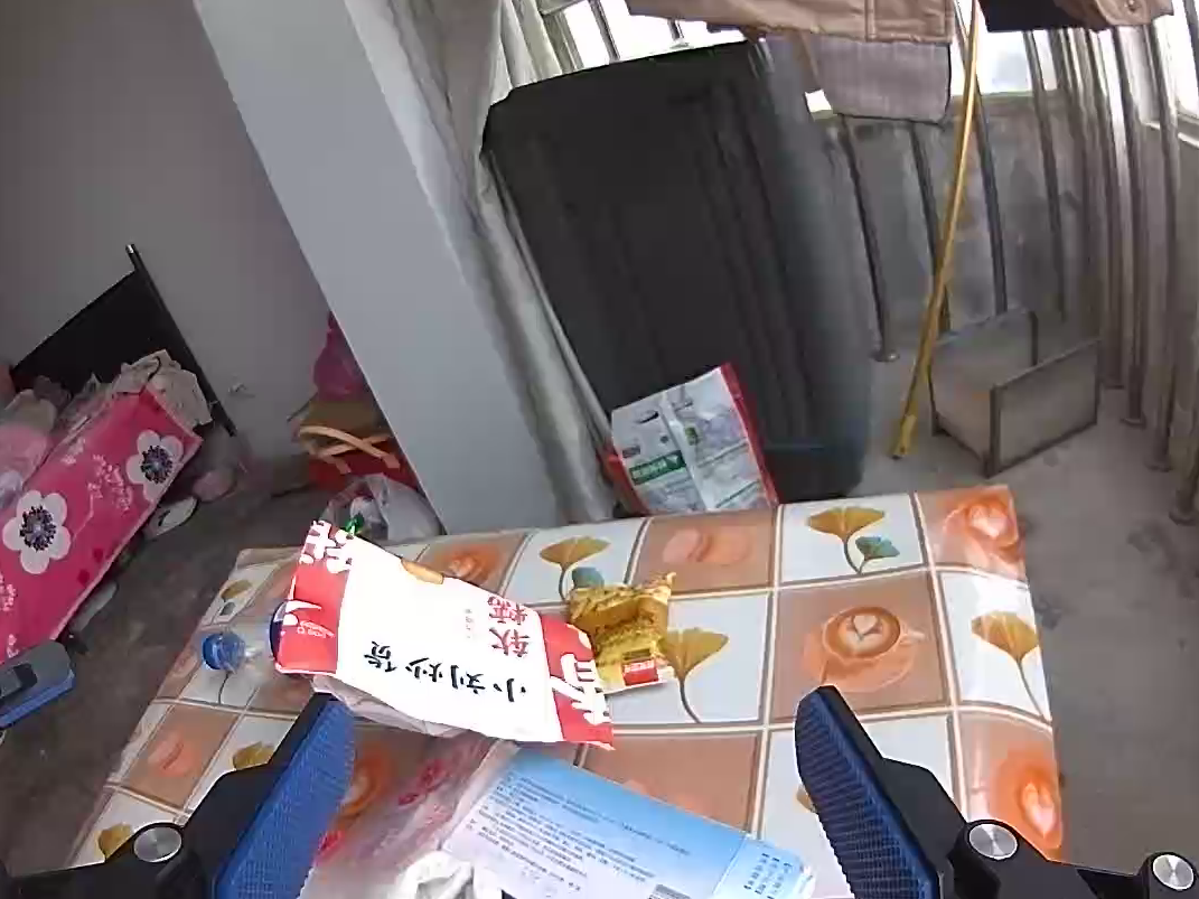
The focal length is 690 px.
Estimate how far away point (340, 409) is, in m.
1.400
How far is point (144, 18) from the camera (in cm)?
137.4
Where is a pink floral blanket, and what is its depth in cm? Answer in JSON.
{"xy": [9, 592], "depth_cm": 151.8}
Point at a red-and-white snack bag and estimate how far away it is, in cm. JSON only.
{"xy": [457, 658], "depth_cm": 32.2}
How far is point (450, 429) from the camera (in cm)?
123.6
